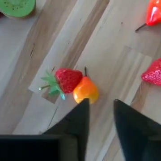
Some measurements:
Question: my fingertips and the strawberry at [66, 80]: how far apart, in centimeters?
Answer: 7.2 cm.

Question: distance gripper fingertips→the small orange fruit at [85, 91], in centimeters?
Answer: 5.7 cm.

